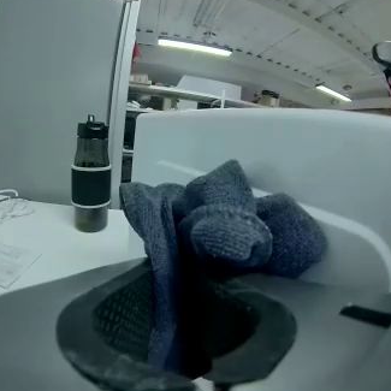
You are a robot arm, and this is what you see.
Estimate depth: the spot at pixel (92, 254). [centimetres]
32.4 cm

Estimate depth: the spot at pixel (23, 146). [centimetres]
41.4 cm

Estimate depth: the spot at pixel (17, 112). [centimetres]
37.1 cm

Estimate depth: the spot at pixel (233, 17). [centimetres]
188.5 cm

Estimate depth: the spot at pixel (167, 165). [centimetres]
14.3 cm

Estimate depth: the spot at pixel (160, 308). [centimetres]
9.0 cm

